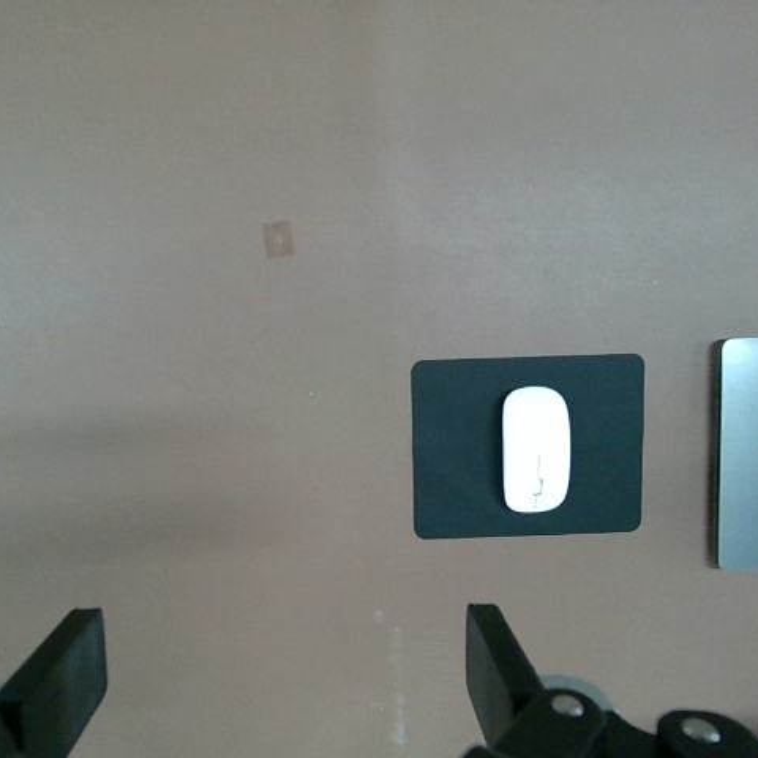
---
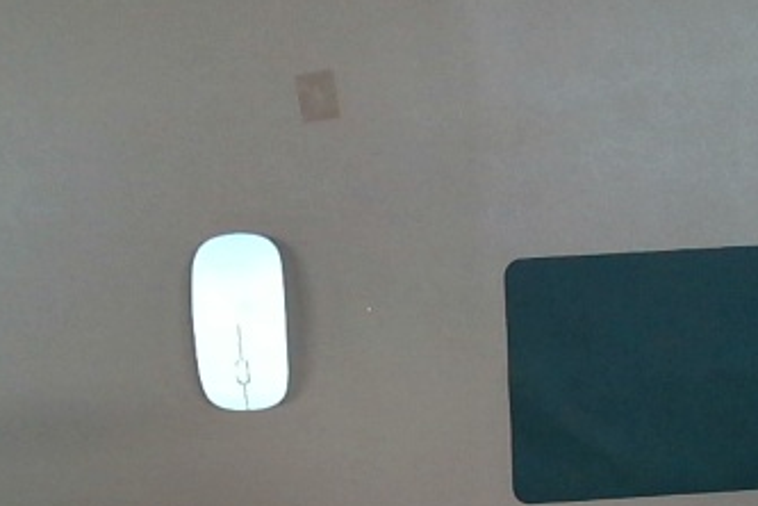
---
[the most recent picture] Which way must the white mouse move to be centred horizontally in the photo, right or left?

right

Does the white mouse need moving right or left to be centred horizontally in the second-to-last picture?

left

